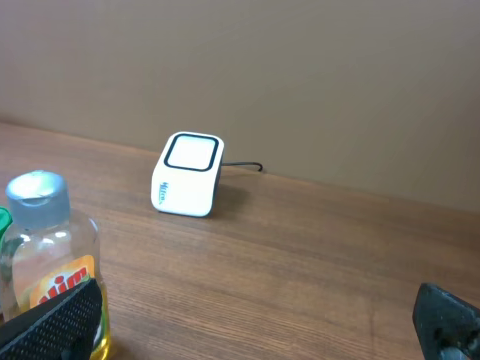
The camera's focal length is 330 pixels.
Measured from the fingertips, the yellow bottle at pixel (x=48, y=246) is 16.3 cm away.
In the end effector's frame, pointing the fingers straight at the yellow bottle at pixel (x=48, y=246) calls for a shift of 12.8 cm to the left and 4.8 cm down.
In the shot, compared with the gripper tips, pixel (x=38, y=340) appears lower.
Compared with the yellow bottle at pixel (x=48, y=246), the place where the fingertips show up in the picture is lower.
